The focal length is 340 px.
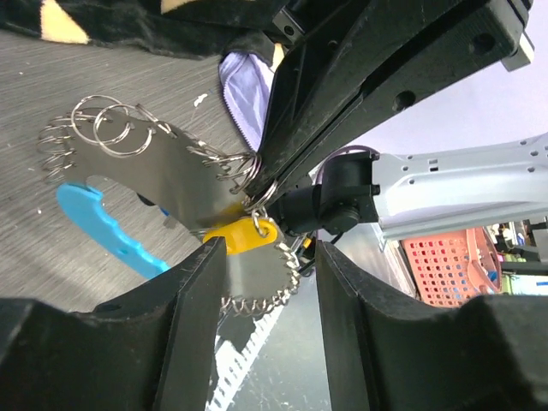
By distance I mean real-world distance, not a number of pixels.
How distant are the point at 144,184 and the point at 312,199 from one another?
0.986 ft

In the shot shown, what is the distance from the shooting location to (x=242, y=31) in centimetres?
45.2

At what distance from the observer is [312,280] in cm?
52.3

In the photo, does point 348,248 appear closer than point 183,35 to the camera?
No

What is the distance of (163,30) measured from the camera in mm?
377

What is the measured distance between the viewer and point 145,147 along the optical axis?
15.5 centimetres

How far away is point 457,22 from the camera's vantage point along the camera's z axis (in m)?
0.12

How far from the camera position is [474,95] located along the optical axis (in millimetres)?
590

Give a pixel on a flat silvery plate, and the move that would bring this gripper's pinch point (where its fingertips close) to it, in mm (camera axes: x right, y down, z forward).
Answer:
[171,175], offset (-47, -32, 11)

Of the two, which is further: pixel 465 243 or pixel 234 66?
pixel 465 243

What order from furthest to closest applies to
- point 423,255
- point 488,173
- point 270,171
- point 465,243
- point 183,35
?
1. point 423,255
2. point 465,243
3. point 183,35
4. point 488,173
5. point 270,171

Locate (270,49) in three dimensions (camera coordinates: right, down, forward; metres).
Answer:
(-0.006, -0.229, 0.485)

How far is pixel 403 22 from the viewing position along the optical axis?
0.12 meters

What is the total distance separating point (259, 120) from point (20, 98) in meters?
0.27

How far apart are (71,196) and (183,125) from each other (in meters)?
0.22

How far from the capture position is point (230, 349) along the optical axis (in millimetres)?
365

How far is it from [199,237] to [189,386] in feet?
0.34

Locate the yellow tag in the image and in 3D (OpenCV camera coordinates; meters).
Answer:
(245, 235), at (-0.015, 0.015, 0.171)

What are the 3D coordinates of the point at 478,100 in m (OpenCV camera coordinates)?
(0.363, -0.189, 0.591)
